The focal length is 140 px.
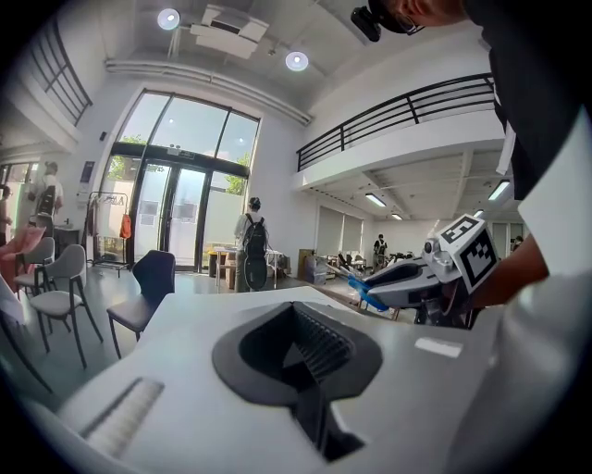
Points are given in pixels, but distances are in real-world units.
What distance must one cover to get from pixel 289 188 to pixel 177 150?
10.184 ft

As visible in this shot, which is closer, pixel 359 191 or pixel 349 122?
pixel 349 122

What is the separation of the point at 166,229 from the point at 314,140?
4.387 meters

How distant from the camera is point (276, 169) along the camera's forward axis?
3730 mm

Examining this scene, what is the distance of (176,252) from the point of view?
2619 millimetres

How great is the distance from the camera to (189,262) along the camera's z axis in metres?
2.799

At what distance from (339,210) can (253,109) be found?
15.057 feet

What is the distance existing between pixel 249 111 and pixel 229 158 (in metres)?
1.704

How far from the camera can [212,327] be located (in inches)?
13.74

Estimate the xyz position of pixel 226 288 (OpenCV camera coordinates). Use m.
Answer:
(-1.291, 1.044, 2.455)

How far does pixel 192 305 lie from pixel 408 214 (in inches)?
257.73

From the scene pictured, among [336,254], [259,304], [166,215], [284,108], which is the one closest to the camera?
[259,304]

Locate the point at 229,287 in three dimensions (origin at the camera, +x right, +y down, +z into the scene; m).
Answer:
(-1.230, 1.034, 2.494)

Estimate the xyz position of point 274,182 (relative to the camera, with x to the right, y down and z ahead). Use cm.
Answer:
(-52.0, -143.4, 372.6)

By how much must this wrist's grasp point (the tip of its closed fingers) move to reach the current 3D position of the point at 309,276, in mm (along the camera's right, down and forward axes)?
(487, 1218, 4004)

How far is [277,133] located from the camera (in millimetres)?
3693

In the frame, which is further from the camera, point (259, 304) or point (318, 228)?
point (318, 228)

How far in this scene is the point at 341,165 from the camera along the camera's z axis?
2.532 m

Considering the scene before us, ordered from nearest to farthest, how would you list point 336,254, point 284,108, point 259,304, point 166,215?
point 259,304 → point 166,215 → point 284,108 → point 336,254

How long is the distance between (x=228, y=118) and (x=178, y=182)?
230.1 centimetres

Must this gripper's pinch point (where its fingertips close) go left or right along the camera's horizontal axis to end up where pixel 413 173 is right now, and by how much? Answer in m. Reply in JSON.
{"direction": "right", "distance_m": 2.605}

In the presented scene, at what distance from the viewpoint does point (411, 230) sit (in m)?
4.631

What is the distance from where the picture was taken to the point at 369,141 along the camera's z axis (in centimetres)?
202.0

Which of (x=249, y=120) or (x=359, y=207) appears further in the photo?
(x=359, y=207)

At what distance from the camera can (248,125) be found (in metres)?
3.438

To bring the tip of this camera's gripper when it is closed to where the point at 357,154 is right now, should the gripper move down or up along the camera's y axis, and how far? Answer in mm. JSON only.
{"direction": "up", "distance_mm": 1536}

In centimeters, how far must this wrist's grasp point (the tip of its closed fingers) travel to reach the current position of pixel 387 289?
12.9
